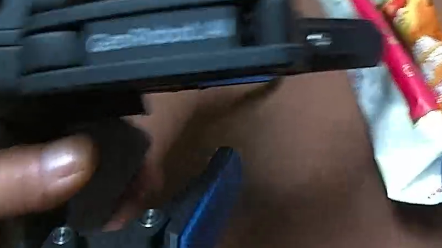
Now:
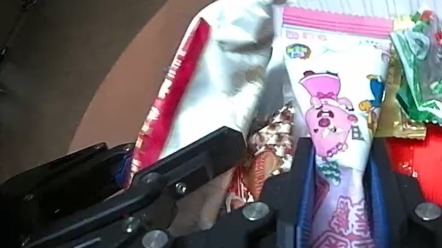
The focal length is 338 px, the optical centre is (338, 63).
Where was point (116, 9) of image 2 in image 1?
out of view
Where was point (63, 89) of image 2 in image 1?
out of view
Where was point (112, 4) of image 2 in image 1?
out of view
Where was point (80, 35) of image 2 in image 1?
out of view
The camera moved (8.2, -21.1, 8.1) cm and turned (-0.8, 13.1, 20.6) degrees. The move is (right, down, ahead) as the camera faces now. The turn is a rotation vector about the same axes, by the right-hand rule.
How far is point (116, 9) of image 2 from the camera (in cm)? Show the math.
Match in image 1: out of view, so can't triangulate
Depth by eye ~ 161.8 cm
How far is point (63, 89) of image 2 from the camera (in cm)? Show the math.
Match in image 1: out of view, so can't triangulate
Depth by eye ~ 148.3 cm
